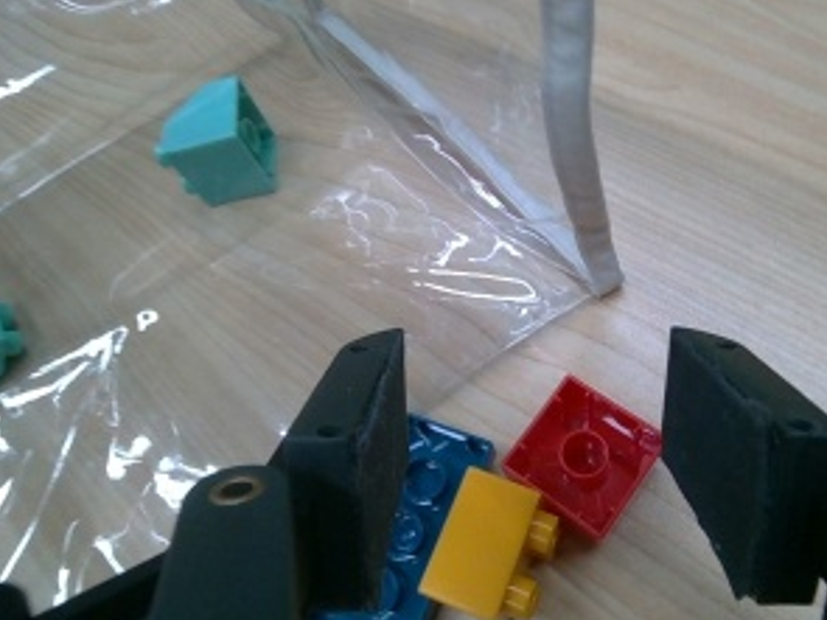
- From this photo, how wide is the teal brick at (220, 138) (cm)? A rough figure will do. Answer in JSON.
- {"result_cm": 4}
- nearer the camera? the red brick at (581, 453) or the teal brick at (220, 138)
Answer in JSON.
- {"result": "red brick"}
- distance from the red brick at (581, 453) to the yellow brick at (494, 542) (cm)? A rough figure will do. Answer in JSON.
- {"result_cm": 4}
